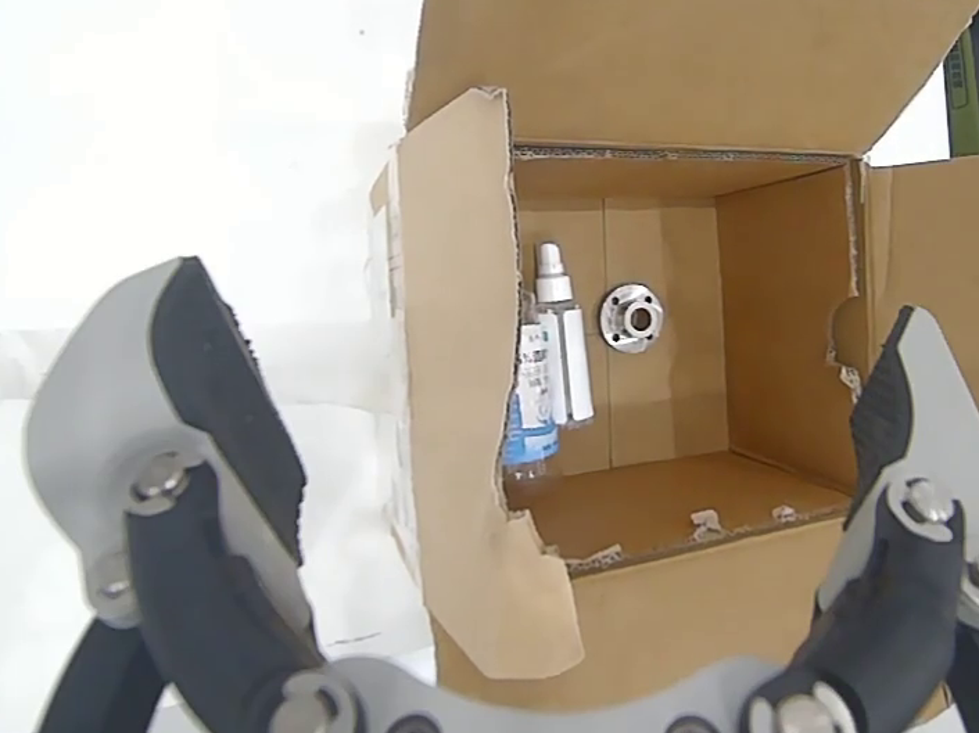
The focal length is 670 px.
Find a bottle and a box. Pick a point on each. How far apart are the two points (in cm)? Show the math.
Bottle: pixel (555, 298), depth ≈ 49.6 cm
Box: pixel (671, 110), depth ≈ 35.9 cm
Offset in the image plane ≈ 12.3 cm
Depth offset = 49.6 - 35.9 = 13.7 cm
Total distance = √(offset in the image plane² + depth offset²) = √(12.3² + 13.7²) = 18.4 cm
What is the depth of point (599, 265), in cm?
53.9
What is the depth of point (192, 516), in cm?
7.5
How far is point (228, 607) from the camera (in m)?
0.069
